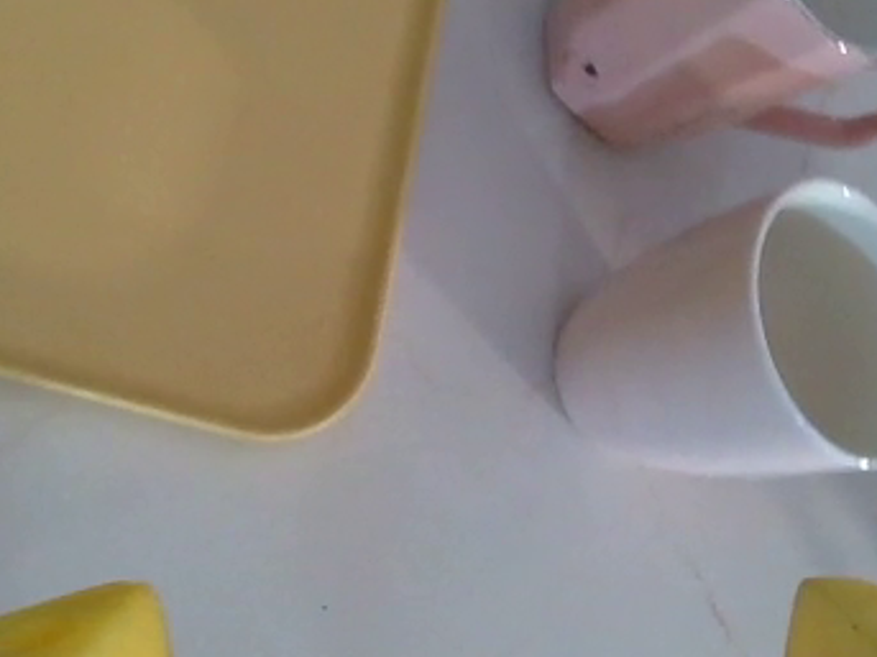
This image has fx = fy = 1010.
Query: If I add a logo on one half, which half keeps it off the handle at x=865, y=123, right or left?
Result: left
Query: To find the mug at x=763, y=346 in a copy of this photo flipped top-to-bottom, should you look on the right or left?
Result: right
Query: If the image is read out row by row starting from the top, is the handle reached after the mug?
Result: no
Query: Suppose a camera move to centre the mug is too small. Which side of centre will the mug still be on, right or left?
Result: right
Query: To keep clear of the handle, which way should the gripper head, left or right, from the camera's view?
Result: left
